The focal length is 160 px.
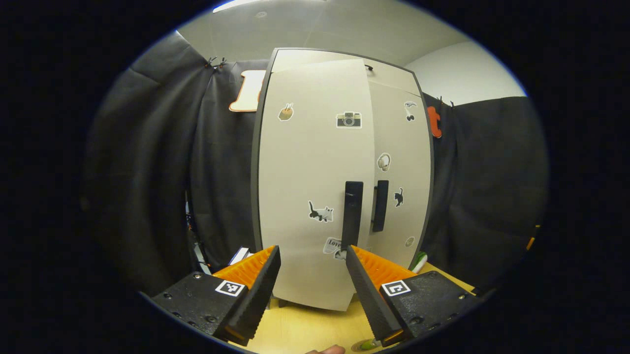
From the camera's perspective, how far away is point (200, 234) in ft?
1.94

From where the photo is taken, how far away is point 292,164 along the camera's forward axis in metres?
0.32

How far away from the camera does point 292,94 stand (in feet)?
1.03

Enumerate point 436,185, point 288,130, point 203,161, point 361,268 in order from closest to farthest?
point 361,268
point 288,130
point 203,161
point 436,185

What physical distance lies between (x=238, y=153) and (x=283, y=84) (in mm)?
453

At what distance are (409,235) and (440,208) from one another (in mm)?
706

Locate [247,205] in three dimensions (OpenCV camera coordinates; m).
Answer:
(-0.318, 0.142, 0.694)

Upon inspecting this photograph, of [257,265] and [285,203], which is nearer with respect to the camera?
[257,265]

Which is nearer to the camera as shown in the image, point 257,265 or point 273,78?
point 257,265

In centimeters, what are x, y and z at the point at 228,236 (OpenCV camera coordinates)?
(-44.4, 33.4, 67.8)

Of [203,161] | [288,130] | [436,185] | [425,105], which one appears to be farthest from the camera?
[436,185]

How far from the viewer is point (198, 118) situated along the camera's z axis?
55.7 cm

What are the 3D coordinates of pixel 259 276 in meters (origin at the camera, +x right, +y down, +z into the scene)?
(-0.039, 0.079, 0.087)

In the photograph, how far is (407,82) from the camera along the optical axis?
0.36 meters

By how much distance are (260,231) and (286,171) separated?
0.589 feet

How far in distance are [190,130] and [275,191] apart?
589 mm

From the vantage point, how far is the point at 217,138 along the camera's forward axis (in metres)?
0.62

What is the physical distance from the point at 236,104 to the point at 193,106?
0.23 metres

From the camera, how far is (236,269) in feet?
0.30

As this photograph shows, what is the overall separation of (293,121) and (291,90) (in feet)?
0.33

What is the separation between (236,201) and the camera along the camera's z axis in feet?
2.23

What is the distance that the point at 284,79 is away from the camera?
0.32 m

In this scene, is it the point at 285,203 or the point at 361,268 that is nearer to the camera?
the point at 361,268
